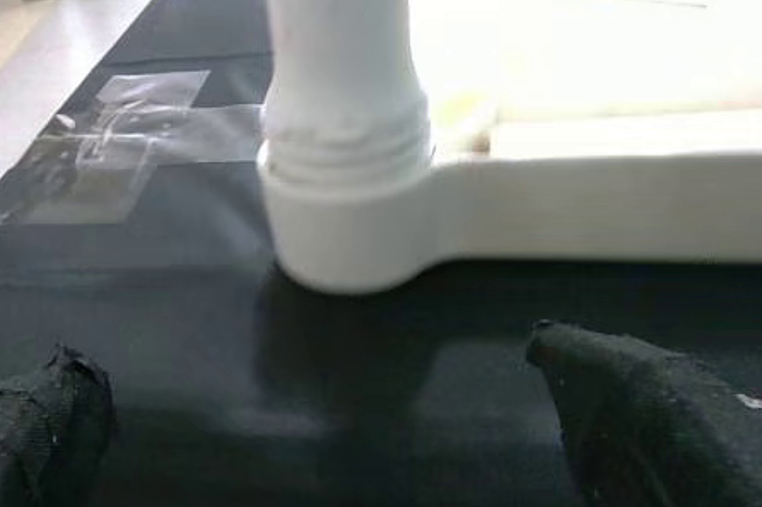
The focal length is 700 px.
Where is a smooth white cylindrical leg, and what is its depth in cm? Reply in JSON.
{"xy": [345, 156], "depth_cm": 21.2}
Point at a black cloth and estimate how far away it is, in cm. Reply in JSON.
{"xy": [335, 497], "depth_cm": 19.2}
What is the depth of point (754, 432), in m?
0.068
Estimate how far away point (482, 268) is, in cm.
23.8
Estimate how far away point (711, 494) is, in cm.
6.6
